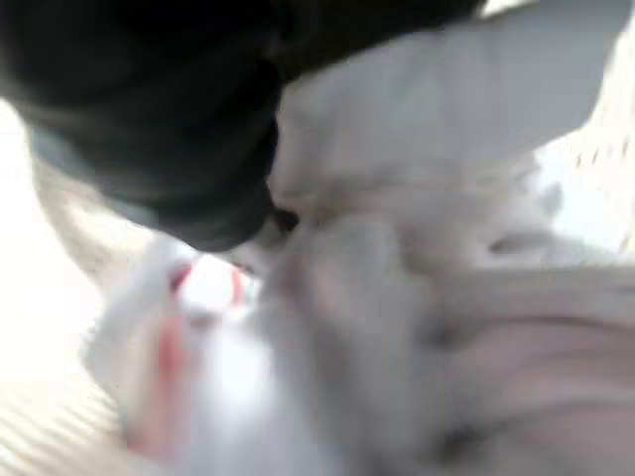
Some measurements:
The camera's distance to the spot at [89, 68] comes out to 0.077 metres.
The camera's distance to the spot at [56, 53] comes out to 0.073 metres.
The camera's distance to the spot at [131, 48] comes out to 0.076 metres.
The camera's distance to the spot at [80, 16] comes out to 0.070 metres.
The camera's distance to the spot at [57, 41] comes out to 0.071 metres.
